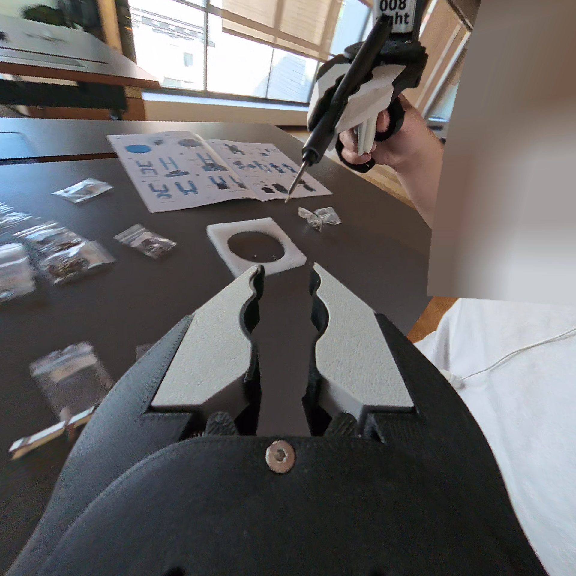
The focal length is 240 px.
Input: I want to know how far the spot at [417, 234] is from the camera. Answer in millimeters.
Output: 580 millimeters
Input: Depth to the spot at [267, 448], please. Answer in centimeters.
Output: 5.2 centimeters
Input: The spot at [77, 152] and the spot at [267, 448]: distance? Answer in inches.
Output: 23.5 inches
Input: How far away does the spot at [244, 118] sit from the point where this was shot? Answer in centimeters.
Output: 384.6 centimeters
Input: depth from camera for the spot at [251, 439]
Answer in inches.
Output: 2.1 inches
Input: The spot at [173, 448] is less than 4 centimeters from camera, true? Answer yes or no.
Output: No
